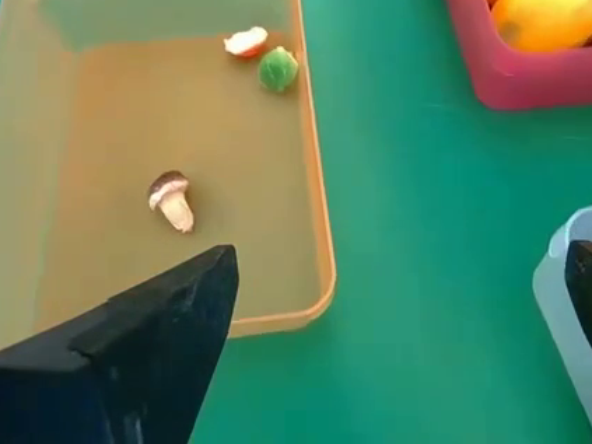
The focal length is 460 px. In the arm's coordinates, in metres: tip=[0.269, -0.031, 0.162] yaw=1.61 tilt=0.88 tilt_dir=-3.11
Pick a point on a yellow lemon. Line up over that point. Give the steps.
Yellow lemon: pixel (549, 11)
Where the gripper would land: (365, 372)
Error right in the image ≈ 0.121 m
Error up in the image ≈ 0.210 m
Image right, in the arm's axes = (cos(yaw), sin(yaw)) = (cos(1.61), sin(1.61)) = (-0.039, 0.999)
Image up, in the arm's axes = (-sin(yaw), cos(yaw)) = (-0.999, -0.039)
Move = error right × image right + error up × image up = 0.121 × (-0.039, 0.999) + 0.210 × (-0.999, -0.039) = (-0.215, 0.113) m
Goal = tip + move = (0.269, -0.031) + (-0.215, 0.113) = (0.054, 0.082) m
Length of the move = √((-0.215)² + 0.113²) = 0.243 m
Lined up to begin with (within 0.02 m)? 0.243 ≥ 0.02, so no
